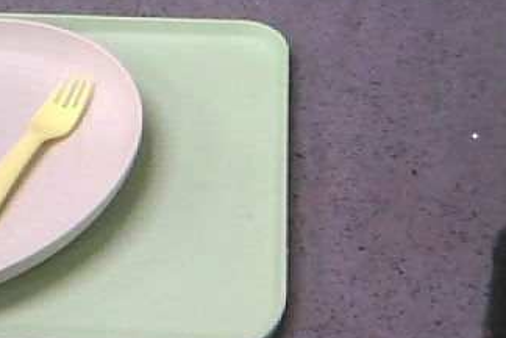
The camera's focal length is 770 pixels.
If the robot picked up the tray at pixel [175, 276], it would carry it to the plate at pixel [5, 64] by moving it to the left in the frame.
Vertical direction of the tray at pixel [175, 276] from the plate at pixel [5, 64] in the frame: down
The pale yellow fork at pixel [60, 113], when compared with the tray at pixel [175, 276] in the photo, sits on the left.
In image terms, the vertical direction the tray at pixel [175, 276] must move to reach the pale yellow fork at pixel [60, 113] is up.
